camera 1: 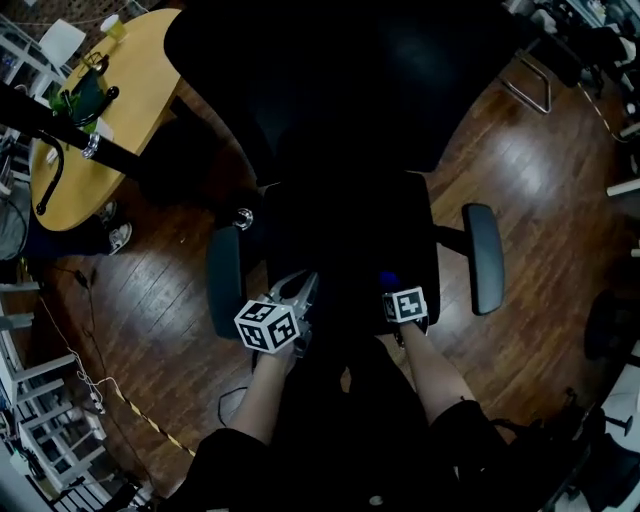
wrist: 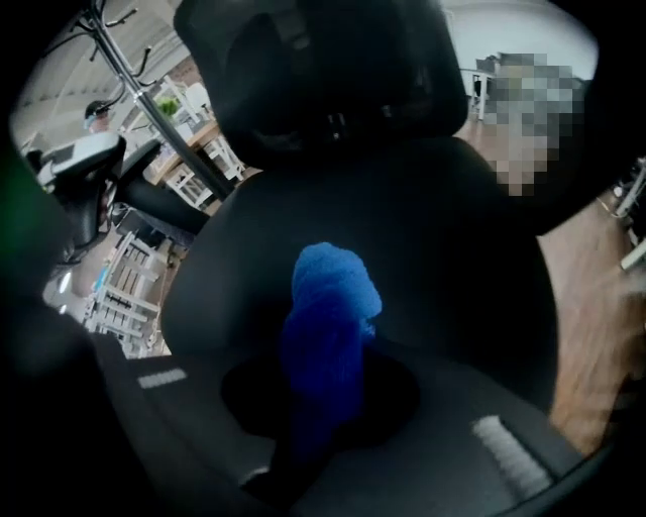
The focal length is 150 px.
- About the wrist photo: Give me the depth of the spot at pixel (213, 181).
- Approx. 45.0 cm
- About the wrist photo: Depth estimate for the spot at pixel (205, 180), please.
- Approx. 42.7 cm
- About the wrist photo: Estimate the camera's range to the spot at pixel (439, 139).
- Approx. 19.2 cm
